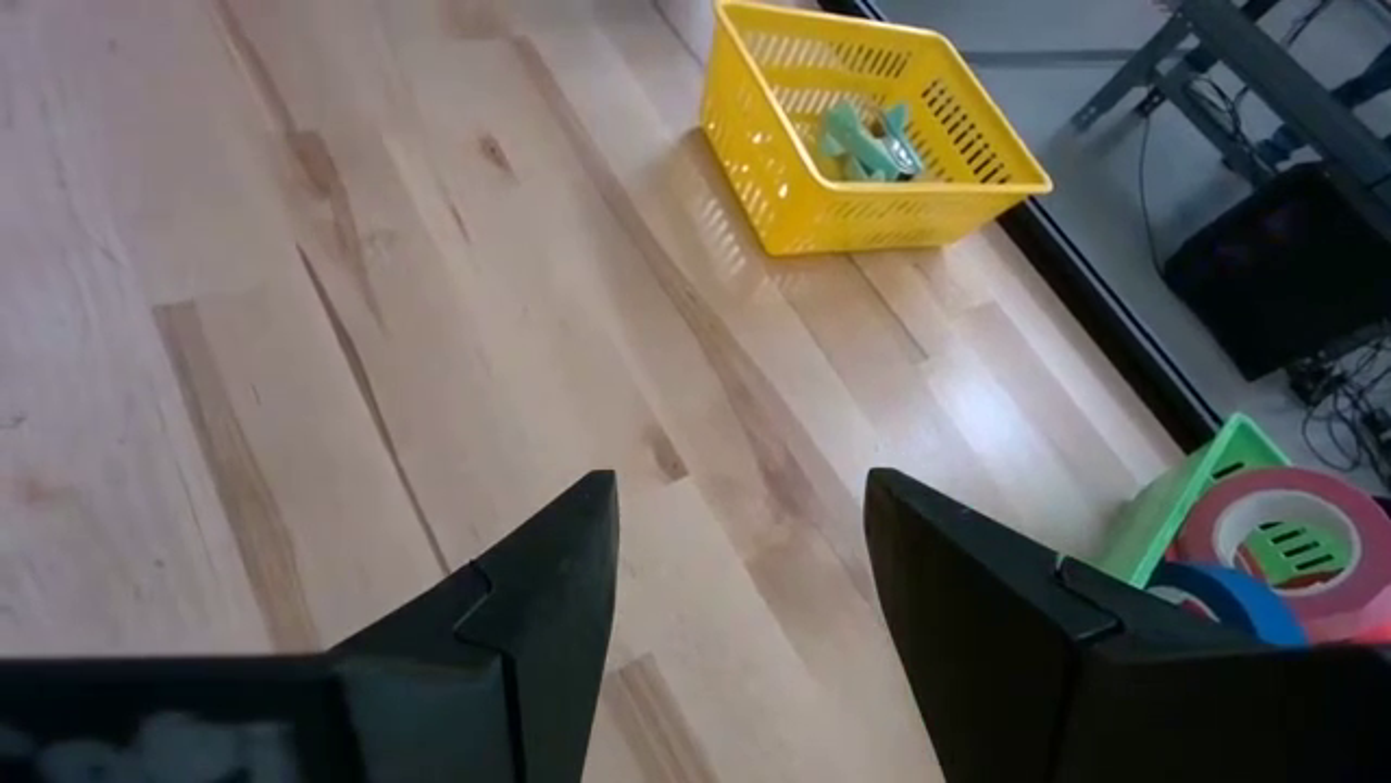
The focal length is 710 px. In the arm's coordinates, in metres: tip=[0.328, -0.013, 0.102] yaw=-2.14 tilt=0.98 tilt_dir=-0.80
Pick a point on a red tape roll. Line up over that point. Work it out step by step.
Red tape roll: at (1339, 607)
Spot straight below the gripper: (591, 667)
Offset right in the image ≈ 0.247 m
Offset up in the image ≈ 0.025 m
Image right, in the arm's axes = (cos(yaw), sin(yaw)) = (cos(-2.14), sin(-2.14)) = (-0.539, -0.842)
Image up, in the arm's axes = (-sin(yaw), cos(yaw)) = (0.842, -0.539)
Move = offset right · image right + offset up · image up = 0.247 · (-0.539, -0.842) + 0.025 · (0.842, -0.539) = (-0.112, -0.221) m
Goal = tip + move = (0.328, -0.013) + (-0.112, -0.221) = (0.216, -0.234) m
Distance to move = √((-0.112)² + (-0.221)²) = 0.248 m
Lined up to begin with (within 0.02 m)? 0.248 ≥ 0.02, so no
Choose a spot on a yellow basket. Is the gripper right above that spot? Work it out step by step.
Yellow basket: at (798, 61)
Spot straight below the gripper: (591, 667)
Offset right in the image ≈ 0.074 m
Offset up in the image ≈ 0.285 m
Image right, in the arm's axes = (cos(yaw), sin(yaw)) = (cos(-2.14), sin(-2.14)) = (-0.539, -0.842)
Image up, in the arm's axes = (-sin(yaw), cos(yaw)) = (0.842, -0.539)
Move = offset right · image right + offset up · image up = 0.074 · (-0.539, -0.842) + 0.285 · (0.842, -0.539) = (0.200, -0.216) m
Goal = tip + move = (0.328, -0.013) + (0.200, -0.216) = (0.528, -0.229) m
Distance to move = √(0.200² + (-0.216)²) = 0.294 m
Lined up (within 0.02 m)? 0.294 ≥ 0.02, so no
